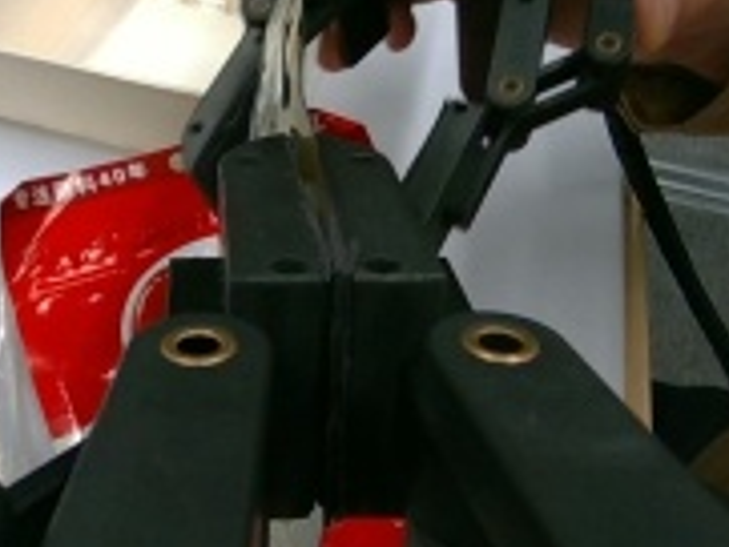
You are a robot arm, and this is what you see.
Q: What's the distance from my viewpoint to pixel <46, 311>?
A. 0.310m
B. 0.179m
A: A
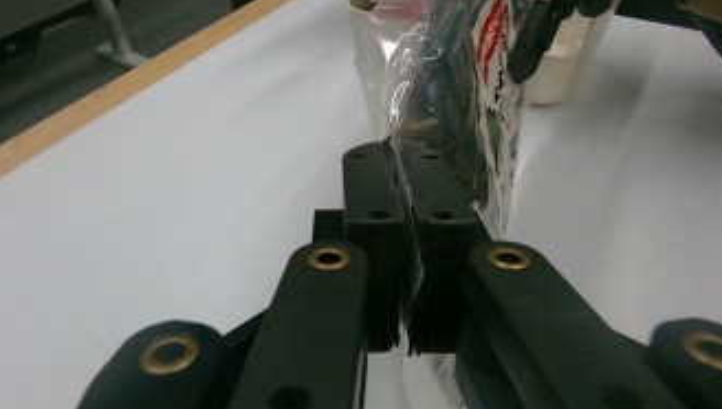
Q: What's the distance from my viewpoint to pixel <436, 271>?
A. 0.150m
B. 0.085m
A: B
